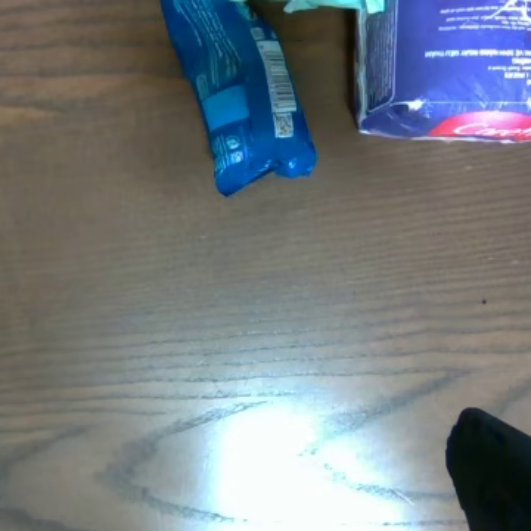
Relative to my fingers, the barcode at x=270, y=52 is on my right.
Along its own axes, the gripper should go toward the blue packet at x=224, y=42 by 0.4 cm right and 6.8 cm up.
Measured from the camera, the blue packet at x=224, y=42 is 23.3 cm away.
